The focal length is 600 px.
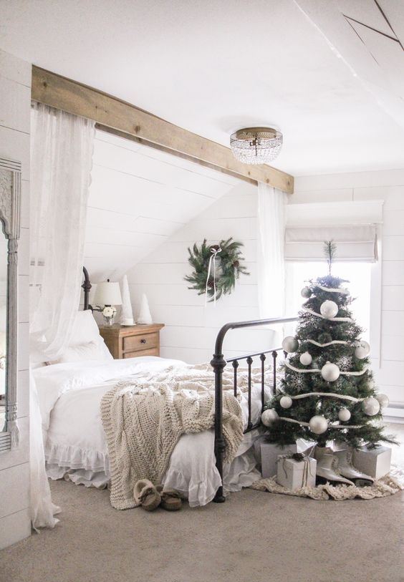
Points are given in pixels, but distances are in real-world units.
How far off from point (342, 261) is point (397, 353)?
3.40 feet

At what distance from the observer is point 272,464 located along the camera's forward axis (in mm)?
3926

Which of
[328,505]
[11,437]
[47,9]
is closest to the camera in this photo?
[47,9]

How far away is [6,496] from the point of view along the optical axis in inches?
115

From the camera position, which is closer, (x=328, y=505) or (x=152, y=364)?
(x=328, y=505)

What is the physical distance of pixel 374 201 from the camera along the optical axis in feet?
19.2

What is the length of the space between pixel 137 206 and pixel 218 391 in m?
2.57

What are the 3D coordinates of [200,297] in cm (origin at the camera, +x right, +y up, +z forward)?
(-2, -7, 652)

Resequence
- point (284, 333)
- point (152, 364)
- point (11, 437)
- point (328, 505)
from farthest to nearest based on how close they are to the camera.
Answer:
point (284, 333) > point (152, 364) > point (328, 505) > point (11, 437)

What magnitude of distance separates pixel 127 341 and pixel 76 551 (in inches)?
127

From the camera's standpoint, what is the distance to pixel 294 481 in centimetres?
367

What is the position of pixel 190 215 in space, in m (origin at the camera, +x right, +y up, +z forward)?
(-0.12, 0.82, 6.43)

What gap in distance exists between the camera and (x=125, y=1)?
2.38m

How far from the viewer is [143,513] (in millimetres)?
3340

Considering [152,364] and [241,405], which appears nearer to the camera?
[241,405]

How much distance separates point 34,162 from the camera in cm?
329

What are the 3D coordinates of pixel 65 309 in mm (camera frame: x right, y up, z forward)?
(-800, -109, 3490)

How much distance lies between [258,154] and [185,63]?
4.75 feet

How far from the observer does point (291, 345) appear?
158 inches

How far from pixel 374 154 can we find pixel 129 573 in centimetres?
400

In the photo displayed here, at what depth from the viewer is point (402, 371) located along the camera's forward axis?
227 inches

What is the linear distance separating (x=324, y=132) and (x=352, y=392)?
6.38 feet
